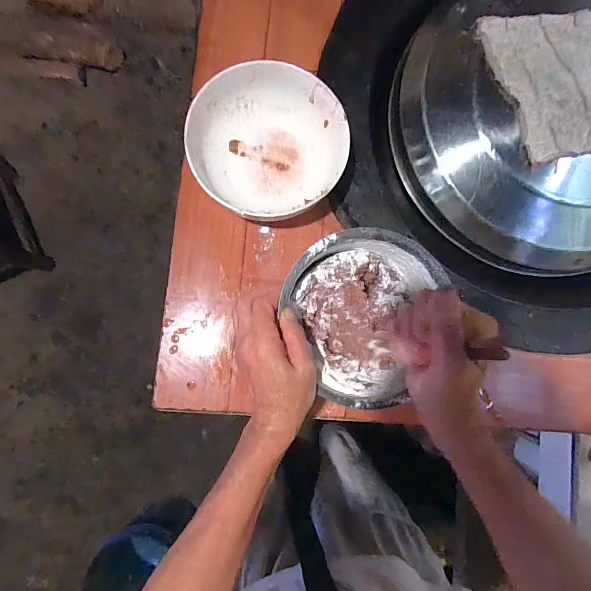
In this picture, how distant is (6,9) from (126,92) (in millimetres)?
575

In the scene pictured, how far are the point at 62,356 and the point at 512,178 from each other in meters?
1.312

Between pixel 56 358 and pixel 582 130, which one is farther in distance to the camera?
pixel 56 358

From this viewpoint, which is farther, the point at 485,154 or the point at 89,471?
the point at 89,471

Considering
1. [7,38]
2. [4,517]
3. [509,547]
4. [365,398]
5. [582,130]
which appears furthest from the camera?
[7,38]

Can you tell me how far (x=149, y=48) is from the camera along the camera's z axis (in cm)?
137.7

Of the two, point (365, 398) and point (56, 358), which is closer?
point (365, 398)

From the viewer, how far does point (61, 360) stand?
1.190 meters

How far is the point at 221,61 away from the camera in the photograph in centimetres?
50.2

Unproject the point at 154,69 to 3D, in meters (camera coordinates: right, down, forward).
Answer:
(-0.483, -0.774, 1.249)

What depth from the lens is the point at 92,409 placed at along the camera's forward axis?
1189mm

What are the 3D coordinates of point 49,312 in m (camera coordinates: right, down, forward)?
(-0.804, 0.056, 1.193)

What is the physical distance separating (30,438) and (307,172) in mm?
1258

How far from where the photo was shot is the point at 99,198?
1.248 m

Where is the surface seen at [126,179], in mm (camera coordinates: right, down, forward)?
(-577, -394, 1244)

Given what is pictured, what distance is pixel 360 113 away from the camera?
19.00 inches

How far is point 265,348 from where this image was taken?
1.045ft

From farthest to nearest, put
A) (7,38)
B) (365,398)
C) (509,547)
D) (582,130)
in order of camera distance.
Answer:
1. (7,38)
2. (582,130)
3. (365,398)
4. (509,547)

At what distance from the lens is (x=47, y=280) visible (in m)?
1.199

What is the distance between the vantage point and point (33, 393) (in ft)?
3.827

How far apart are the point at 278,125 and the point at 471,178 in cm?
26.1

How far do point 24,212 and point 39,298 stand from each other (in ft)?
0.949

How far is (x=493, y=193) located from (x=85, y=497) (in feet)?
4.509
